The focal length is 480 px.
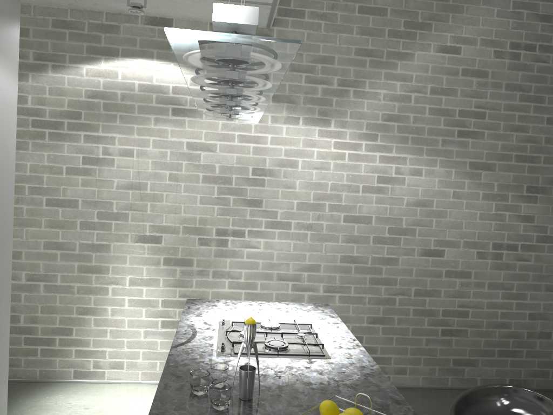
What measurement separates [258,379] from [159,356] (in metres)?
2.54

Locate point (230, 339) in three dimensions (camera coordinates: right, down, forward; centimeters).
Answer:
(-21, 61, 223)

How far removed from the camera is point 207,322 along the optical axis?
2.52 metres

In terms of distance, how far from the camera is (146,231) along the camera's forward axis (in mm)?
3920

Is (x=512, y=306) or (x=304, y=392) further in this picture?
(x=512, y=306)

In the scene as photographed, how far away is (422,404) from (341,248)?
1429mm

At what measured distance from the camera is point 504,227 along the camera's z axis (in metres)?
4.24

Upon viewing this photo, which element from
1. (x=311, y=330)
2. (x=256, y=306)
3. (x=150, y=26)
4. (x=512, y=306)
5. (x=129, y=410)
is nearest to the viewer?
(x=311, y=330)

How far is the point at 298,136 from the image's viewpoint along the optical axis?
13.1 feet

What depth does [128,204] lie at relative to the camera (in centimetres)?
389

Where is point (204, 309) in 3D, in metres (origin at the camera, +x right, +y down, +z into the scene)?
(-0.41, 0.59, 2.76)

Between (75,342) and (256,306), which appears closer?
(256,306)

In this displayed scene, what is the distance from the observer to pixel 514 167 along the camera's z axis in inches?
166

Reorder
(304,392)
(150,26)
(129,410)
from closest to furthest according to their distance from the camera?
(304,392) → (129,410) → (150,26)

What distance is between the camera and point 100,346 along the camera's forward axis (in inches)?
155

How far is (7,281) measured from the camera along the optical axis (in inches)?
107

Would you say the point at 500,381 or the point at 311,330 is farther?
the point at 500,381

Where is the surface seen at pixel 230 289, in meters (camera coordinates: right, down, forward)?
(-0.38, 0.69, 4.02)

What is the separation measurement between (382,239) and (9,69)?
2.99m

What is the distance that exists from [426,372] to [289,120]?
2.52 metres

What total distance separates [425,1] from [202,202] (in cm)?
253

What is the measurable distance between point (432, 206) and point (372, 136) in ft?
2.62

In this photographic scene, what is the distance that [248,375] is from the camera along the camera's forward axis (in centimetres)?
163
